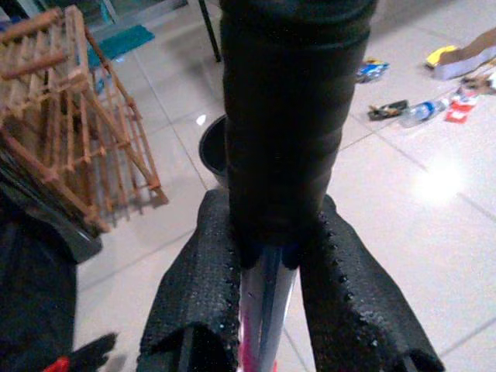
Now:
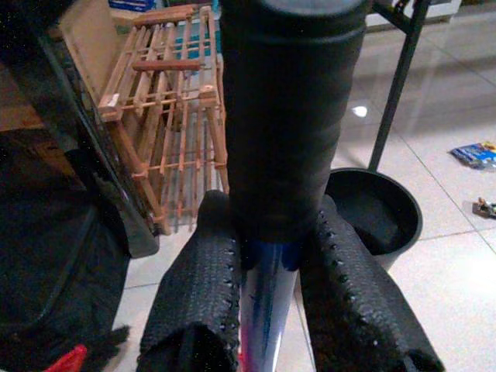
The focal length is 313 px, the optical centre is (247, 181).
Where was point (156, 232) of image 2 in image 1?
[96, 232]
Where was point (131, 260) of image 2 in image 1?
[77, 265]
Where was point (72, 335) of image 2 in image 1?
[31, 345]
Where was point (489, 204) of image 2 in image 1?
[379, 108]
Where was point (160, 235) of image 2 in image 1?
[101, 235]
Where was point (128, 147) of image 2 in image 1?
[26, 156]
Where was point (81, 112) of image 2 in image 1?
out of view
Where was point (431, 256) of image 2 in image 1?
[342, 165]
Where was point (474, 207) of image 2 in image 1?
[369, 114]
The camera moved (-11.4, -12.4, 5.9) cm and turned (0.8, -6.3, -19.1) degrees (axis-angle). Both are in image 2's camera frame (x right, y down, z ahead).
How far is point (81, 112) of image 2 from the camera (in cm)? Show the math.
In image 1: out of view, so can't triangulate
Depth by eye ≈ 58.9 cm
